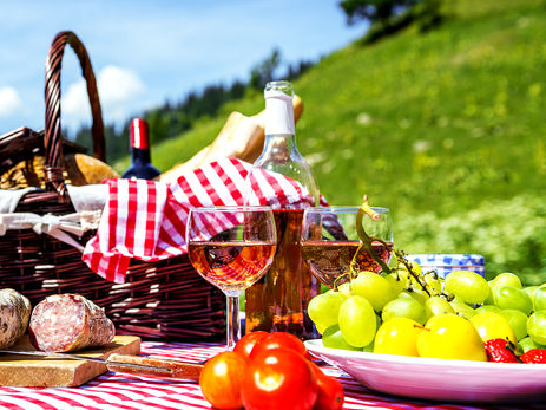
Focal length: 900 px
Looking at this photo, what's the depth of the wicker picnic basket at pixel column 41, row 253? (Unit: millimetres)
1110 millimetres.

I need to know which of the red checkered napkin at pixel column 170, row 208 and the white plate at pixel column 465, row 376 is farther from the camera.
The farther one is the red checkered napkin.

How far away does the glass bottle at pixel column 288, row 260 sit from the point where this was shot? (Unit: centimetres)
Around 98.8 centimetres.

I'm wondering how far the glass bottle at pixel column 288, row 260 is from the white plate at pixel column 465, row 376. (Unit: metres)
About 0.295 metres apart.

